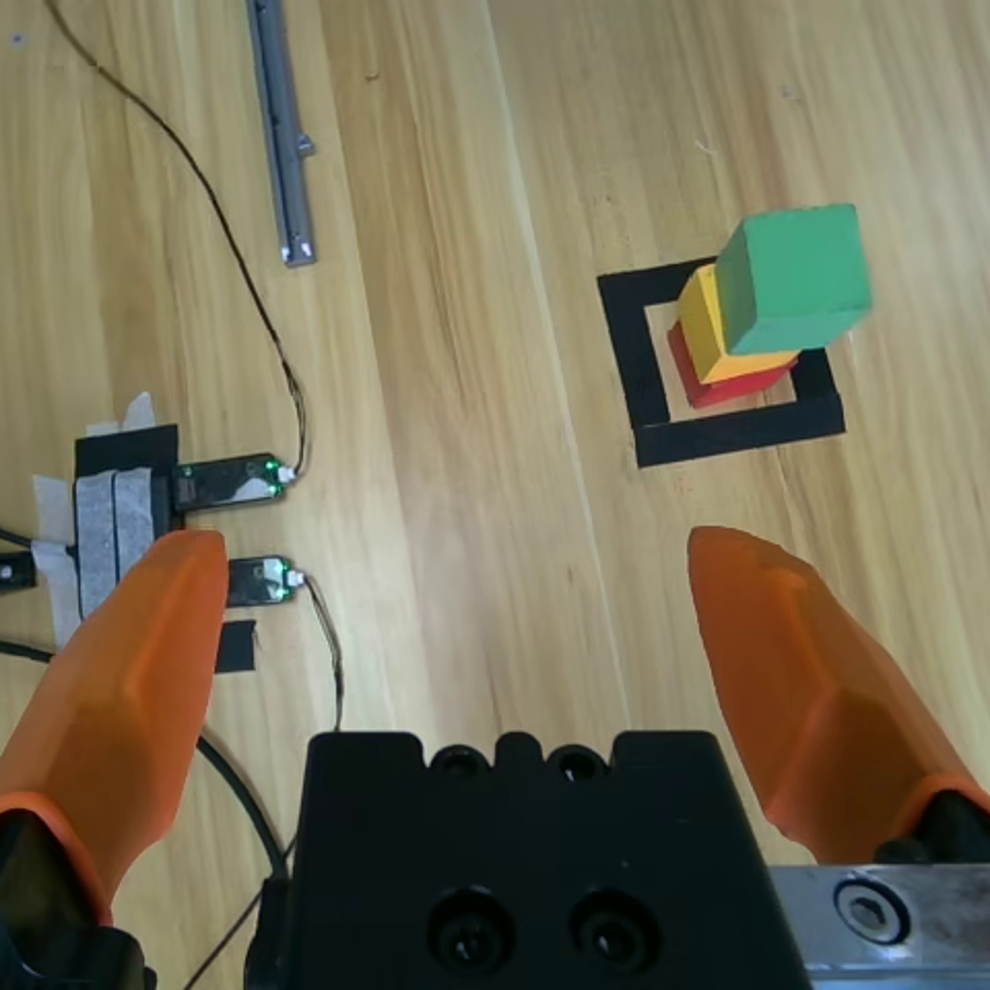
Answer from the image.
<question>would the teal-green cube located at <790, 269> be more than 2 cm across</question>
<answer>Yes.</answer>
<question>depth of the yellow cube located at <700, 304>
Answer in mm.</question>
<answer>333 mm.</answer>
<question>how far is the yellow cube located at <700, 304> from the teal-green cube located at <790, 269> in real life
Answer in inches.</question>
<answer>2.0 in.</answer>
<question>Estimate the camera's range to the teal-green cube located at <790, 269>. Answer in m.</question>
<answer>0.284 m.</answer>
